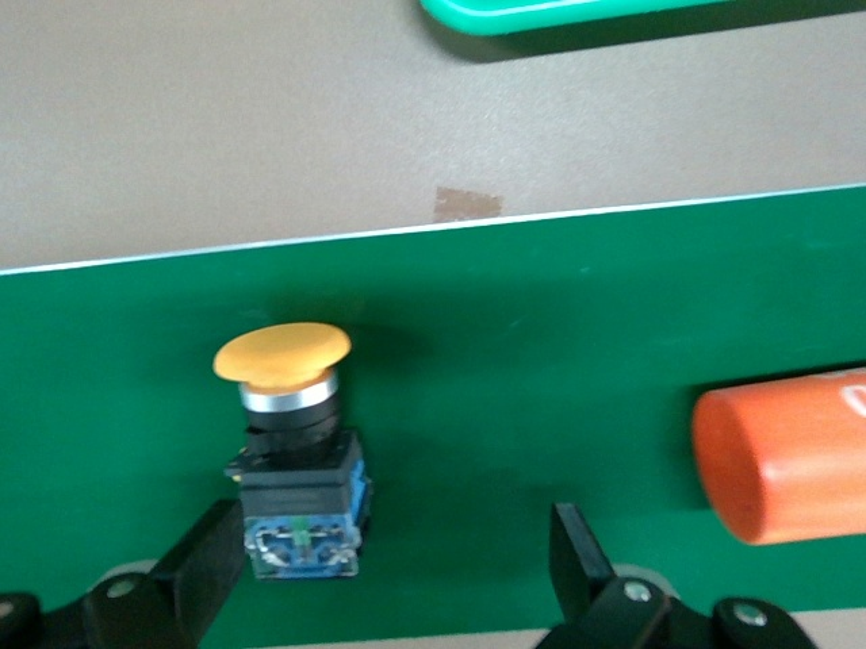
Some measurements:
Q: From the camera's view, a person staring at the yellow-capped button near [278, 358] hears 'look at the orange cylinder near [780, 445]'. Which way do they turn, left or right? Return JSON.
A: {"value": "right"}
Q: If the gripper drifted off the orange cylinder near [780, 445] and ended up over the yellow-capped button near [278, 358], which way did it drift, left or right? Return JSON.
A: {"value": "left"}
